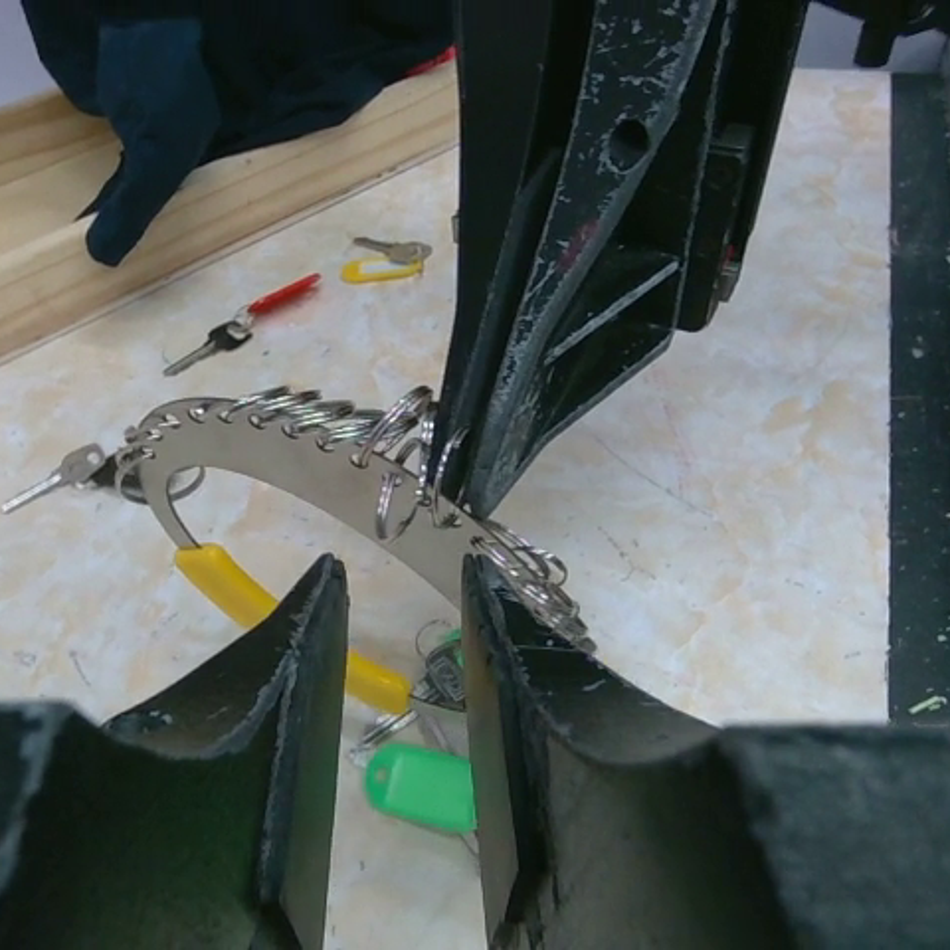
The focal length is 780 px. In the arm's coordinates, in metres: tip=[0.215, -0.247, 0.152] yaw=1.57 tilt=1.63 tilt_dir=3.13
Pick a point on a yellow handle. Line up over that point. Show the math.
Yellow handle: at (206, 565)
Spot straight below the gripper: (477, 831)
Gap right in the image ≈ -0.062 m
Gap up in the image ≈ 0.039 m
Image right, in the arm's axes = (cos(yaw), sin(yaw)) = (cos(1.57), sin(1.57)) = (0.001, 1.000)
Image up, in the arm's axes = (-sin(yaw), cos(yaw)) = (-1.000, 0.001)
Move = gap right × image right + gap up × image up = -0.062 × (0.001, 1.000) + 0.039 × (-1.000, 0.001) = (-0.039, -0.062) m
Target = tip + move = (0.215, -0.247) + (-0.039, -0.062) = (0.176, -0.309) m
Distance to move = √((-0.039)² + (-0.062)²) = 0.073 m
Lined up before moving (within 0.02 m)? 0.073 ≥ 0.02, so no
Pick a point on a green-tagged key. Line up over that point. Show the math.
Green-tagged key: at (414, 782)
Spot straight below the gripper: (477, 831)
Gap right in the image ≈ -0.018 m
Gap up in the image ≈ 0.010 m
Image right, in the arm's axes = (cos(yaw), sin(yaw)) = (cos(1.57), sin(1.57)) = (0.001, 1.000)
Image up, in the arm's axes = (-sin(yaw), cos(yaw)) = (-1.000, 0.001)
Move = gap right × image right + gap up × image up = -0.018 × (0.001, 1.000) + 0.010 × (-1.000, 0.001) = (-0.010, -0.018) m
Target = tip + move = (0.215, -0.247) + (-0.010, -0.018) = (0.205, -0.265) m
Distance to move = √((-0.010)² + (-0.018)²) = 0.021 m
Lined up before moving (within 0.02 m)? 0.021 ≥ 0.02, so no
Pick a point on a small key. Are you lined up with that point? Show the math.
Small key: at (84, 460)
Spot straight below the gripper: (477, 831)
Gap right in the image ≈ -0.182 m
Gap up in the image ≈ 0.179 m
Image right, in the arm's axes = (cos(yaw), sin(yaw)) = (cos(1.57), sin(1.57)) = (0.001, 1.000)
Image up, in the arm's axes = (-sin(yaw), cos(yaw)) = (-1.000, 0.001)
Move = gap right × image right + gap up × image up = -0.182 × (0.001, 1.000) + 0.179 × (-1.000, 0.001) = (-0.179, -0.182) m
Target = tip + move = (0.215, -0.247) + (-0.179, -0.182) = (0.036, -0.429) m
Distance to move = √((-0.179)² + (-0.182)²) = 0.255 m
Lined up (within 0.02 m)? 0.255 ≥ 0.02, so no
